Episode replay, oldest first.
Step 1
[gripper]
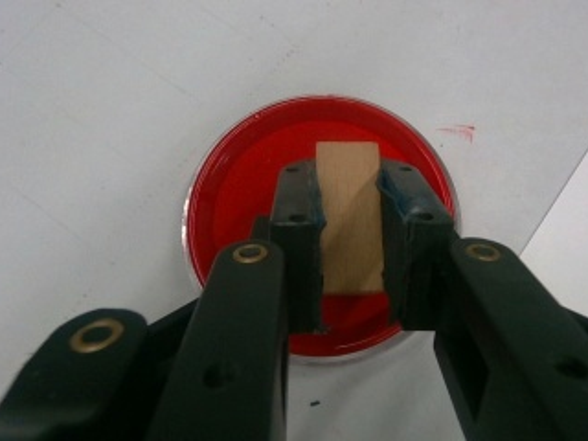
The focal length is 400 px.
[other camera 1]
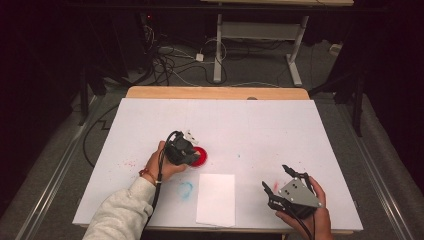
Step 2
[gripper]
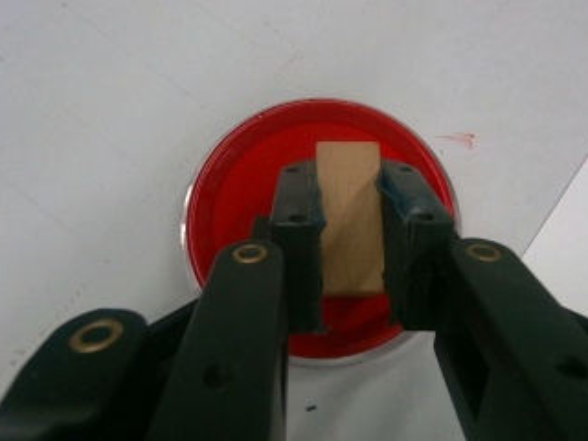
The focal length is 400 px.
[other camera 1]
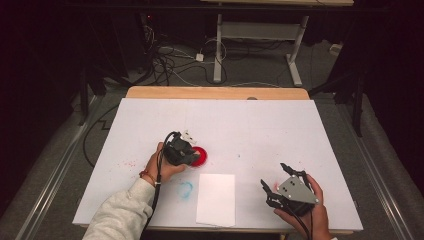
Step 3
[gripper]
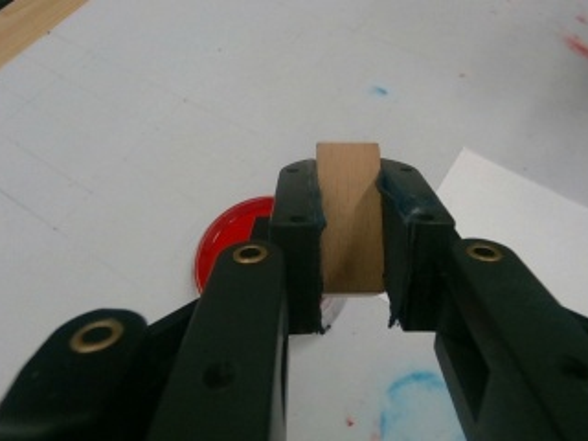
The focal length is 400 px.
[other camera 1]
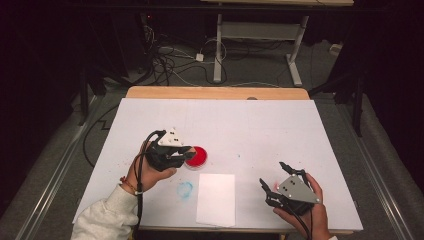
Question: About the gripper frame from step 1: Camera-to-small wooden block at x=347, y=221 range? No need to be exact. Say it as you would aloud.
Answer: eighty-nine millimetres

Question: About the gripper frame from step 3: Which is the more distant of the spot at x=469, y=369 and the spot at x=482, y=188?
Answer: the spot at x=482, y=188

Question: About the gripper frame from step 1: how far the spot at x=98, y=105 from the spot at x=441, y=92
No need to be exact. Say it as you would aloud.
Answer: one hundred nineteen millimetres

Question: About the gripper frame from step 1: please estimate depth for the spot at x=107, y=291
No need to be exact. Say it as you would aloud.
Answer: one hundred twenty-seven millimetres

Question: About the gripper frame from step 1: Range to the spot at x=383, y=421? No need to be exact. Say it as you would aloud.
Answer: one hundred twelve millimetres

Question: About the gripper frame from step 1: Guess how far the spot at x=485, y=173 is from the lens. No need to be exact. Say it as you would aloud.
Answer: one hundred twenty-six millimetres

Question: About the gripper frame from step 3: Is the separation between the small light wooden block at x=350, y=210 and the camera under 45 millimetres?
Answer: no

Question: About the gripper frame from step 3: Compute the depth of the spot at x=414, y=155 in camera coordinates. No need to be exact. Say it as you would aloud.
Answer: two hundred forty-seven millimetres

